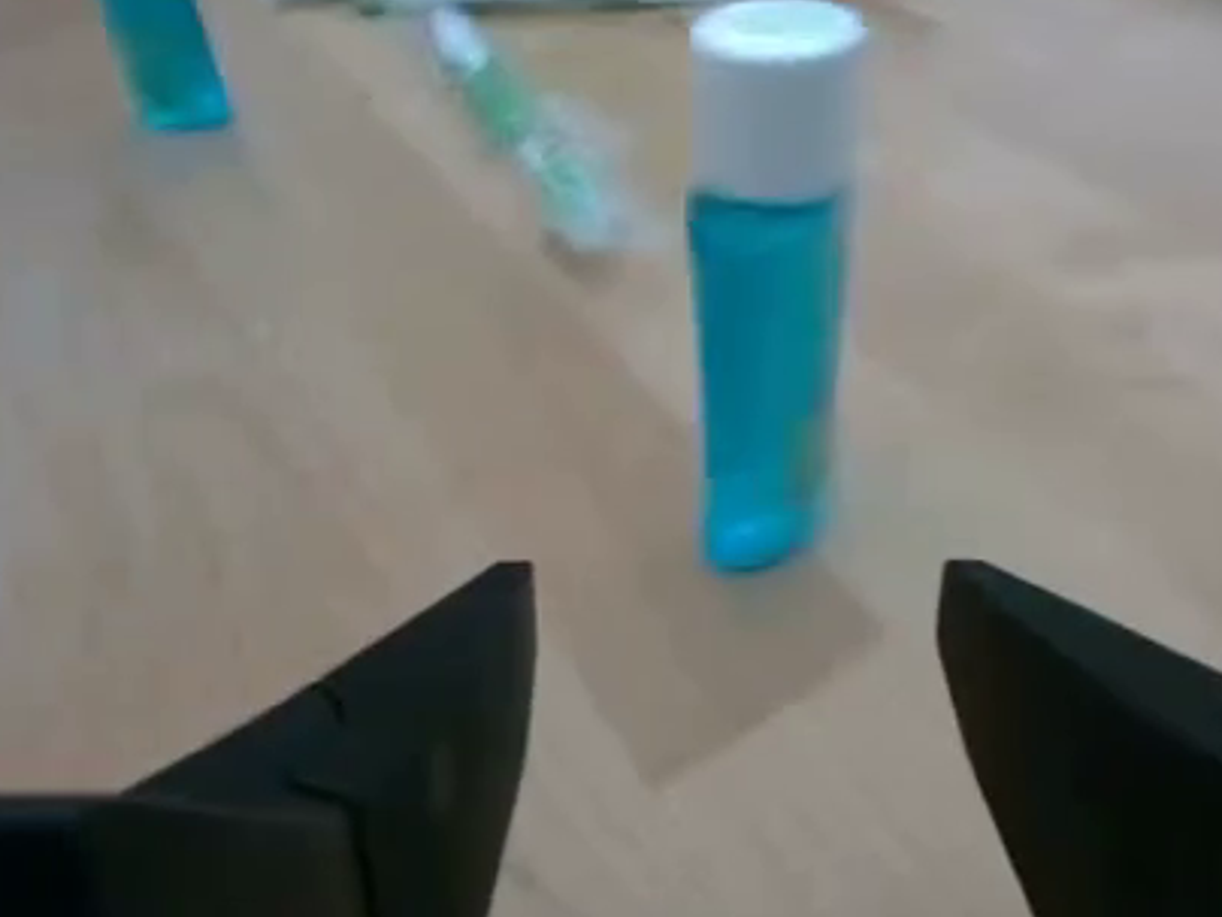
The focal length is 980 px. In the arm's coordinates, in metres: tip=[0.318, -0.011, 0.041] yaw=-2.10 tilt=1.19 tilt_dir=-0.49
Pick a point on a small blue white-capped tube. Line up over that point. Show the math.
Small blue white-capped tube: at (775, 46)
Where the gripper would land: (749, 818)
Gap right in the picture ≈ 0.010 m
Gap up in the picture ≈ 0.051 m
Picture right, in the arm's axes = (cos(yaw), sin(yaw)) = (cos(-2.10), sin(-2.10)) = (-0.505, -0.863)
Picture up, in the arm's axes = (-sin(yaw), cos(yaw)) = (0.863, -0.505)
Move = gap right × picture right + gap up × picture up = 0.010 × (-0.505, -0.863) + 0.051 × (0.863, -0.505) = (0.039, -0.034) m
New position = tip + move = (0.318, -0.011) + (0.039, -0.034) = (0.357, -0.045) m
Distance to move = √(0.039² + (-0.034)²) = 0.052 m
Lined up to begin with (within 0.02 m)? 0.052 ≥ 0.02, so no
